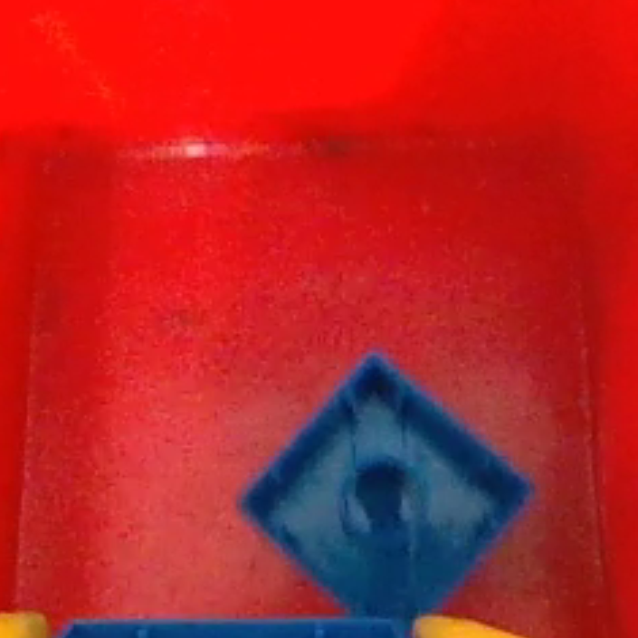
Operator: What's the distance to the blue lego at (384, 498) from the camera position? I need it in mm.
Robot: About 153 millimetres
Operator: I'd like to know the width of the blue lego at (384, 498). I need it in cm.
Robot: About 3 centimetres
